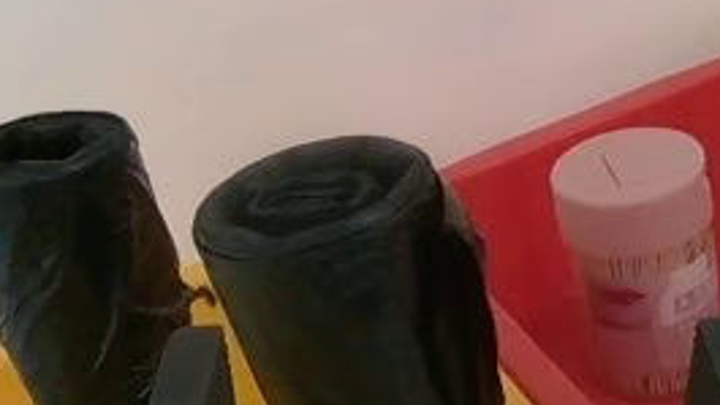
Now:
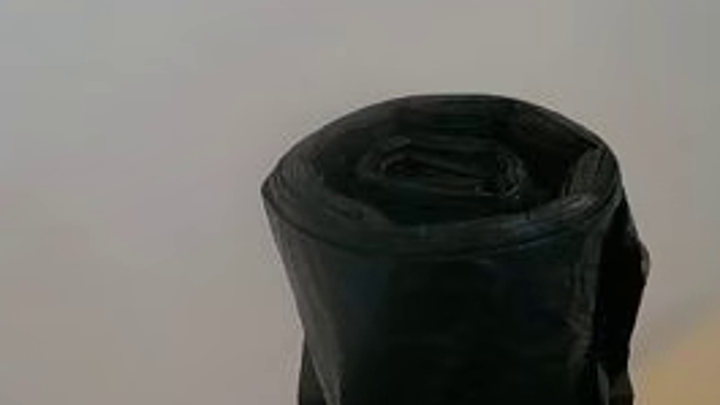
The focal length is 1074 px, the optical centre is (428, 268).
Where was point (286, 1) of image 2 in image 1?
out of view
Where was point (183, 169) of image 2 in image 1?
out of view
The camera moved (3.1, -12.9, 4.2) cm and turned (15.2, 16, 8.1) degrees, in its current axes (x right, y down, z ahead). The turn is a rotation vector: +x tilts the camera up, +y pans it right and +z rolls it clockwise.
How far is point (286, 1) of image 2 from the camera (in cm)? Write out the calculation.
Match in image 1: out of view, so can't triangulate
Estimated depth ≈ 40.7 cm
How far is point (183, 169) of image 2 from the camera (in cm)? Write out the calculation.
Match in image 1: out of view, so can't triangulate
Estimated depth ≈ 39.9 cm
